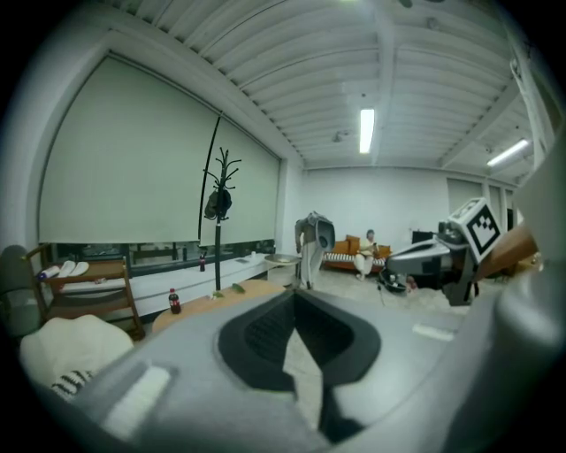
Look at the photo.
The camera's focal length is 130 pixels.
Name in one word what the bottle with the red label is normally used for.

Drinking

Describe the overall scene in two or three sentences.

A wide-angle view shows a white-walled room with a ribbed ceiling and long bright lights. Large pale blinds cover the windows on the left, with furniture in front of them, and a person sits near the far wall. Grey and black parts of a gripper fill the foreground.

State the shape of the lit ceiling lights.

Long and rectangular

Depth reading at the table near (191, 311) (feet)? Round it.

2 feet.

